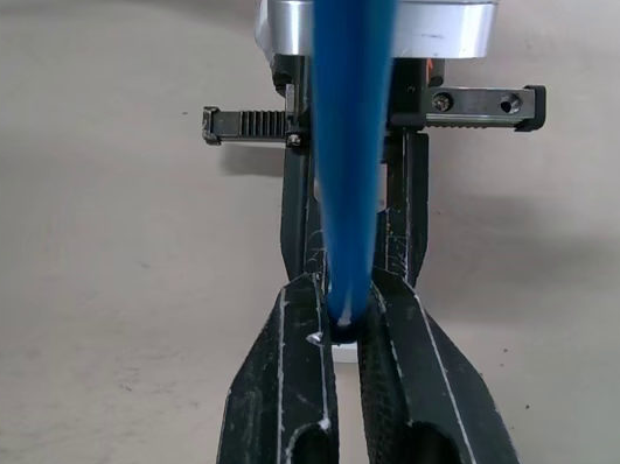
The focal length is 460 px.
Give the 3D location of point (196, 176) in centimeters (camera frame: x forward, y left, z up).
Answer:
(17.5, 4.3, 2.1)

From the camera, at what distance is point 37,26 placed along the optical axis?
0.198 meters

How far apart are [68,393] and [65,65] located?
0.439 feet

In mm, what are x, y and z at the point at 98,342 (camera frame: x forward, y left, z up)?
(152, 71, -37)

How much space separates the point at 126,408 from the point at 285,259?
71mm

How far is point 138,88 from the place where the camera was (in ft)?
0.618

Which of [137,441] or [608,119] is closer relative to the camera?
[137,441]

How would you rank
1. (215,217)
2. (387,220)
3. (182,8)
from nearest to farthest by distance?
1. (387,220)
2. (215,217)
3. (182,8)

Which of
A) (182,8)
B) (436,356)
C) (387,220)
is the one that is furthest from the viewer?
(182,8)

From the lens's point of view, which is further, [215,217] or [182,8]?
[182,8]

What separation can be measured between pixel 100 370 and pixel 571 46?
0.234 m

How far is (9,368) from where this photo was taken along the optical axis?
14.7 centimetres

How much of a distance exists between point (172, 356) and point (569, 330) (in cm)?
13.7

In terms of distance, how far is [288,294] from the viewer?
7.9cm

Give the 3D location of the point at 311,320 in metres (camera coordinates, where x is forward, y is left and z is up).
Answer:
(0.073, 0.000, -0.014)

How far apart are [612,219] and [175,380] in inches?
6.74

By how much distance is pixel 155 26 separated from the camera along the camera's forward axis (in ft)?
0.657

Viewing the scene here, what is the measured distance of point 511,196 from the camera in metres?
0.179

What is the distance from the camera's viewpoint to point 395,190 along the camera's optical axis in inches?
5.51

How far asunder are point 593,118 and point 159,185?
180 millimetres

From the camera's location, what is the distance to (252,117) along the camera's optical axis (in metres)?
0.157

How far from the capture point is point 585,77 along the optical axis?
202 millimetres

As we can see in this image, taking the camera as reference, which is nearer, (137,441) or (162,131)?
(137,441)
